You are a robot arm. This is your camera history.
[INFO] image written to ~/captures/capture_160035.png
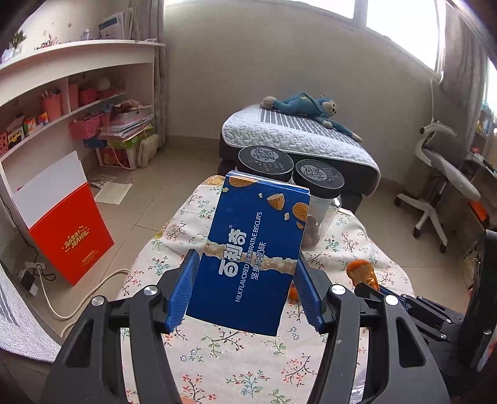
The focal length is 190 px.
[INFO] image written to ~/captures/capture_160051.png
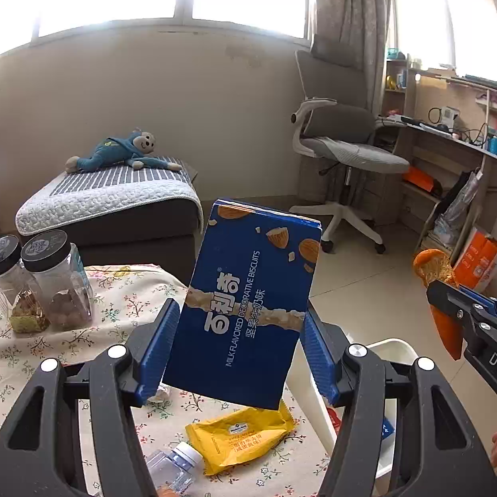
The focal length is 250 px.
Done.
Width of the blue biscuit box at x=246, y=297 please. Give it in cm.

5.2 centimeters

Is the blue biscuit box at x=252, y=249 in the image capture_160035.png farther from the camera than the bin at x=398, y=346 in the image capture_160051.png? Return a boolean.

False

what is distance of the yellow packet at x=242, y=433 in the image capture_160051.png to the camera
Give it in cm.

23.3 centimeters

